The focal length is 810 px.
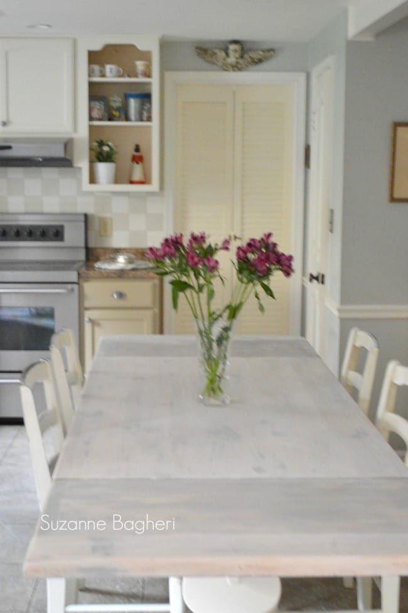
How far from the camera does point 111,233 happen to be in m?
5.09

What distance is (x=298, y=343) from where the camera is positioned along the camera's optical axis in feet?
11.2

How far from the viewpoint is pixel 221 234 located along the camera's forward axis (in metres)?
5.05

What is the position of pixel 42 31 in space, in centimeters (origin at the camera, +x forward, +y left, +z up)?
(453, 90, 154)

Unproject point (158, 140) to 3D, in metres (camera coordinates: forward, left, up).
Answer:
(4.73, 0.27, 0.97)

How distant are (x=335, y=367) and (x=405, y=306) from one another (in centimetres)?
46

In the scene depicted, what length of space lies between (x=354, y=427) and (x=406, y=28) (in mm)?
2306

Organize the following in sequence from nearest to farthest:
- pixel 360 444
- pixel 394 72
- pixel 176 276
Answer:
pixel 360 444 → pixel 176 276 → pixel 394 72

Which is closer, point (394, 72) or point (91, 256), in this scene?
point (394, 72)

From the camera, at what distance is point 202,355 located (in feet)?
8.09

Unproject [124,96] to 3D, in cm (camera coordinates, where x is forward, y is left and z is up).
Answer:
(493, 48, 128)

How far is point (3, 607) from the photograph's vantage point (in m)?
2.65

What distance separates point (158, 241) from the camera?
509cm

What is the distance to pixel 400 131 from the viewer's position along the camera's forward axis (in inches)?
153

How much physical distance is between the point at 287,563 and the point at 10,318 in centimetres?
337

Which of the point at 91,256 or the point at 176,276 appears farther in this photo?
the point at 91,256

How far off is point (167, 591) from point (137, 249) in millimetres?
2711

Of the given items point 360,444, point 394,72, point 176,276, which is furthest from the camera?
point 394,72

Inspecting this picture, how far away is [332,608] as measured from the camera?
2.67 metres

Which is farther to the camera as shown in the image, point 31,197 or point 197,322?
point 31,197

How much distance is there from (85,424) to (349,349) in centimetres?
120

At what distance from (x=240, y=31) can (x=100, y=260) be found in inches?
63.0

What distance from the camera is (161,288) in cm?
493
